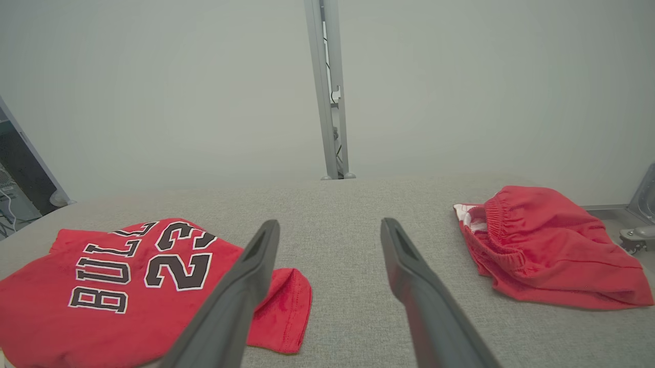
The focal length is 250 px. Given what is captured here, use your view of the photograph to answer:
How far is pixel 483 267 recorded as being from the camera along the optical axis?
26.6 centimetres

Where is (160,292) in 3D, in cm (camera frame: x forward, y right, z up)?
(27.4, -18.3, -9.7)

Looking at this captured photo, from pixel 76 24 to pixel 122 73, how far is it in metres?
0.15

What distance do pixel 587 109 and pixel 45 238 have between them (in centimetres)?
127.1

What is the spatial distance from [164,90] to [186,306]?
27.40 inches

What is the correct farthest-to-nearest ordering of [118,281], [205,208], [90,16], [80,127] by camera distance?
[80,127], [90,16], [205,208], [118,281]

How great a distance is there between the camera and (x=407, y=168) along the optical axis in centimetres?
79.7

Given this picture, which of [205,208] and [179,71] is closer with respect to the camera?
[205,208]

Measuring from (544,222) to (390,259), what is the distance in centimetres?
28.6

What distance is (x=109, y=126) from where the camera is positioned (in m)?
0.76

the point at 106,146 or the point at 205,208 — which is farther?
the point at 106,146

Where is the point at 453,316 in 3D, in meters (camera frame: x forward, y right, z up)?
(0.065, 0.033, -0.029)

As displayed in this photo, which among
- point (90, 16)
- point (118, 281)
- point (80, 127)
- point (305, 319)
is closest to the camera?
point (305, 319)

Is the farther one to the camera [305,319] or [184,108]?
[184,108]

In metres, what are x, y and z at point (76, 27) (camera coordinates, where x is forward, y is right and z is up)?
(0.619, -0.657, 0.463)

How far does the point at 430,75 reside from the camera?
0.65 meters

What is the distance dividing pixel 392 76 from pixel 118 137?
0.85 m

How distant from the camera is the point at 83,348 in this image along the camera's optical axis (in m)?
0.22

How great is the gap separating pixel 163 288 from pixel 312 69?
1.993ft

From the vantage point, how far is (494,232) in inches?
10.80

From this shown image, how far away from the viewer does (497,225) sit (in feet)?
0.91

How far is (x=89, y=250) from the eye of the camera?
0.29 meters

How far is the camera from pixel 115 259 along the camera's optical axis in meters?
0.29
